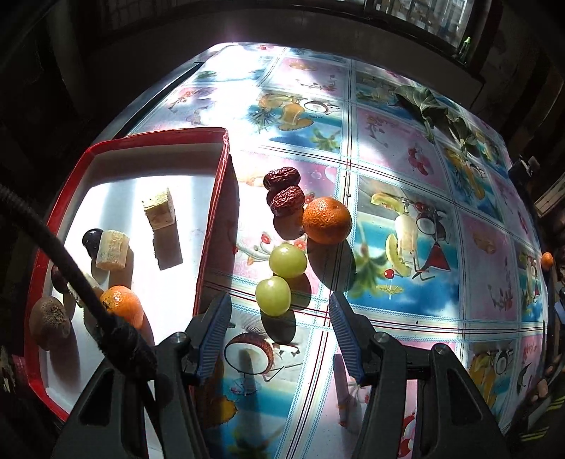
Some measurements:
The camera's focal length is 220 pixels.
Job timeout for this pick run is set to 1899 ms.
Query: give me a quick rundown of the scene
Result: A black two-fingered gripper is over a table with a colourful printed cover, with a tangerine, two green grapes and two wrinkled dark red fruits in front of it and a red-rimmed white tray of small items on the left.
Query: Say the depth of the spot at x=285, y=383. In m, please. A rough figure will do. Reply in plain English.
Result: The depth is 0.13 m.
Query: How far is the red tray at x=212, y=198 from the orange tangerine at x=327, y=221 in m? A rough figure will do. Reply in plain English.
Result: Around 0.08 m.
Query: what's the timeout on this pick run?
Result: The timeout is 1899 ms.
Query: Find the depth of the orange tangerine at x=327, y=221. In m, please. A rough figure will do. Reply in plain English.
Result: It's about 0.15 m away.
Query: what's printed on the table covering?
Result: Fruit and drink pictures in a grid of squares
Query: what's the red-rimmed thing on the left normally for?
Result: It's a tray, normally used for holding or carrying things.
